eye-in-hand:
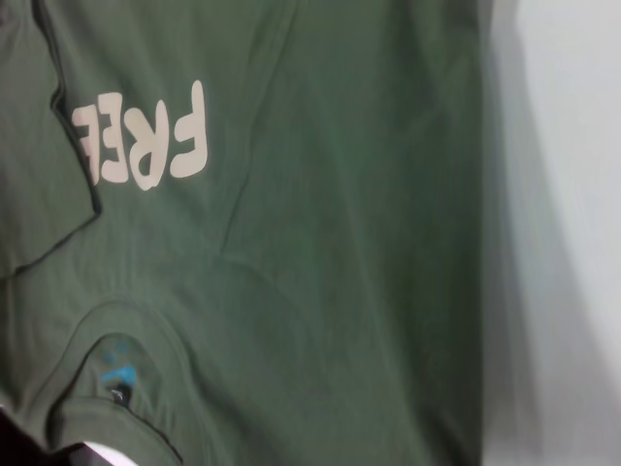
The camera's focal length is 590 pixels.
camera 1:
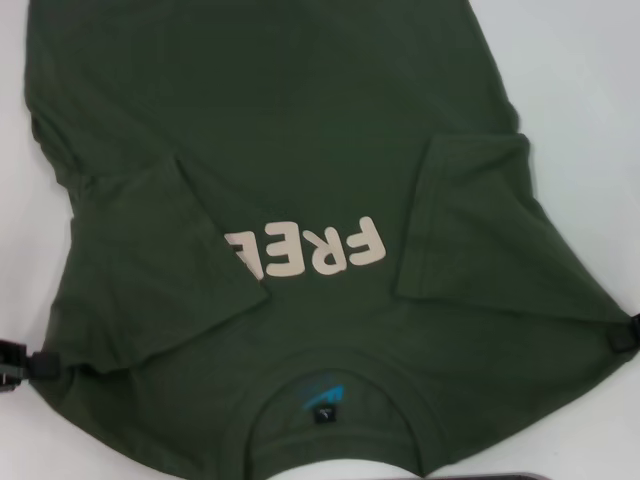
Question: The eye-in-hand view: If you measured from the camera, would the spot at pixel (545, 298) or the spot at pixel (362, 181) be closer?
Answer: spot at pixel (545, 298)

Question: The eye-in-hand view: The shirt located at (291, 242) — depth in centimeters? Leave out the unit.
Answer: 25.6

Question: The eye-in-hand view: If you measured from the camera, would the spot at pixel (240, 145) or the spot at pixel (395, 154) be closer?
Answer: spot at pixel (395, 154)

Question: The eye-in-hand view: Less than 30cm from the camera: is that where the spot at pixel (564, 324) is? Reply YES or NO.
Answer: YES

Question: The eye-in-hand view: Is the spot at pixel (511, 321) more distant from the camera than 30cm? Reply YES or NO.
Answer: NO

